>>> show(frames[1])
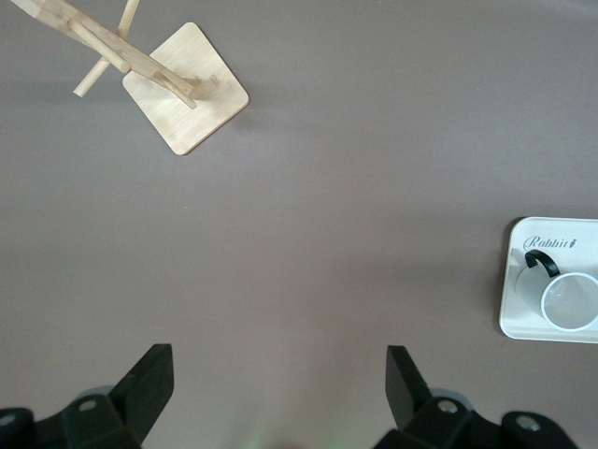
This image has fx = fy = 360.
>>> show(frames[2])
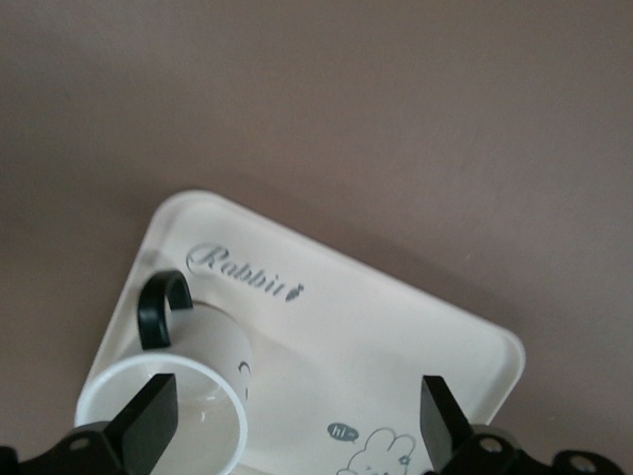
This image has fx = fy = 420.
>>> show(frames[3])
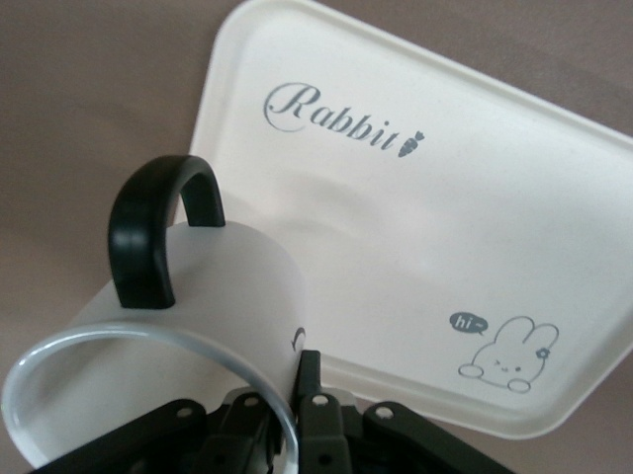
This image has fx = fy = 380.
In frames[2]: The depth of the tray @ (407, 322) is 31.9 centimeters.
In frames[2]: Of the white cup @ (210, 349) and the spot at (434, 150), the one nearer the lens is the white cup @ (210, 349).
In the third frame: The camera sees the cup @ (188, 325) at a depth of 10.0 centimeters.
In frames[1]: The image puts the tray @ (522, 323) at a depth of 64.1 centimeters.
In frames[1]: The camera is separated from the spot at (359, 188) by 63.0 centimeters.
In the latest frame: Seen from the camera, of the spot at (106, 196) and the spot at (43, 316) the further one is the spot at (43, 316).
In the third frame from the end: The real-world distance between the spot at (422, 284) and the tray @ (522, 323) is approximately 19.0 centimeters.
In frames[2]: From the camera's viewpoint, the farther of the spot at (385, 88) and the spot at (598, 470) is the spot at (385, 88).
